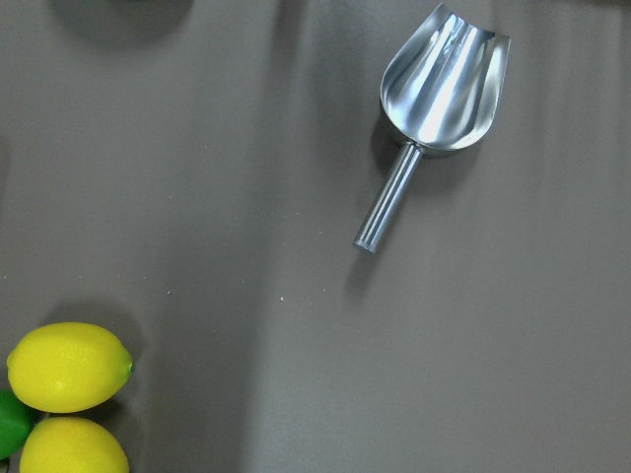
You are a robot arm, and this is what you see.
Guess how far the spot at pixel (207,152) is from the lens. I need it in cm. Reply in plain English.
The camera sees the spot at pixel (207,152) at a depth of 40.6 centimeters.
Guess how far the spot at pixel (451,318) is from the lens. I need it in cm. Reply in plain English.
The camera sees the spot at pixel (451,318) at a depth of 39.7 centimeters.
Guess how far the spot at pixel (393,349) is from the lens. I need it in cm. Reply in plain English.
The camera sees the spot at pixel (393,349) at a depth of 39.4 centimeters.
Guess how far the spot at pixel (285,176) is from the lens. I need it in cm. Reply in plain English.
The camera sees the spot at pixel (285,176) at a depth of 40.6 centimeters.
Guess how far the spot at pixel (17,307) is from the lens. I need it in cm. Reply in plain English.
The camera sees the spot at pixel (17,307) at a depth of 39.1 centimeters.
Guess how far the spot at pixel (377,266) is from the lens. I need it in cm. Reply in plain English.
The camera sees the spot at pixel (377,266) at a depth of 40.0 centimeters.
